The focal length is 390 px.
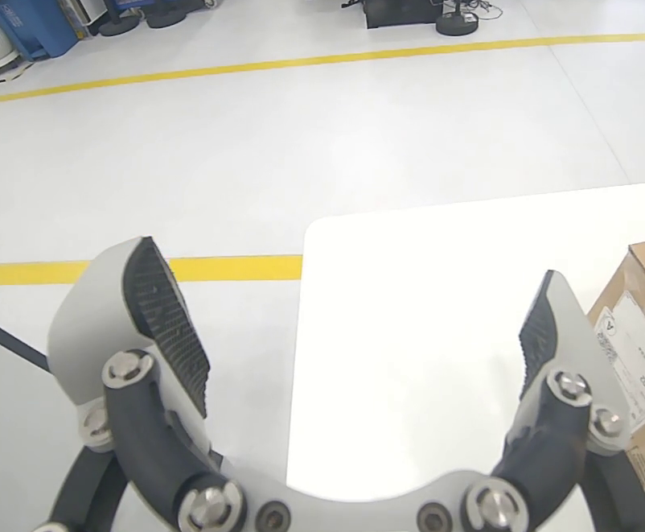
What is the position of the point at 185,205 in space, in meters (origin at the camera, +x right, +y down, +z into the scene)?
(-0.524, -0.233, 1.525)

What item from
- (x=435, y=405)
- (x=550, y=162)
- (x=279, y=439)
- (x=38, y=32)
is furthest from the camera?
(x=38, y=32)

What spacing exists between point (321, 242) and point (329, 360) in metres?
0.17

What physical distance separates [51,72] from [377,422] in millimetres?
3207

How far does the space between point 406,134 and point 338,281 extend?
4.360 ft

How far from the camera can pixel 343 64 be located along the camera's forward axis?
208.2cm

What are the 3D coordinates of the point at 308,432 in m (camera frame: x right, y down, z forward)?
(-0.013, 0.158, 0.372)

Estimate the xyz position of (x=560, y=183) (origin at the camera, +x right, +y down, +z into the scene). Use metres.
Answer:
(0.864, -0.297, 1.298)

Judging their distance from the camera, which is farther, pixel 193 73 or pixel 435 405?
pixel 193 73

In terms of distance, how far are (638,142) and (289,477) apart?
5.766 feet

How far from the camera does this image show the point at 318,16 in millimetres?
2565

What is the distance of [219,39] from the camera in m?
2.55

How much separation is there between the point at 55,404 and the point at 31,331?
3.155ft

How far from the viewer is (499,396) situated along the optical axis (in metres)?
0.35

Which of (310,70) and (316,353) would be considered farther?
(310,70)

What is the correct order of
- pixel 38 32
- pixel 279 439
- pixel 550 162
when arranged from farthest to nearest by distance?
1. pixel 38 32
2. pixel 550 162
3. pixel 279 439

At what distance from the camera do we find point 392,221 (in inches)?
20.58

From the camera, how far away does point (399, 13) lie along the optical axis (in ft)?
7.46

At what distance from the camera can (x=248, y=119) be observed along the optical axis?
1868mm

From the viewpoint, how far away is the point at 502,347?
0.38 m

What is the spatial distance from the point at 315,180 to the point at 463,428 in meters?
1.29

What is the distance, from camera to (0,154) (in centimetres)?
196.6

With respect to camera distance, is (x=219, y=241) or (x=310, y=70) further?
(x=310, y=70)
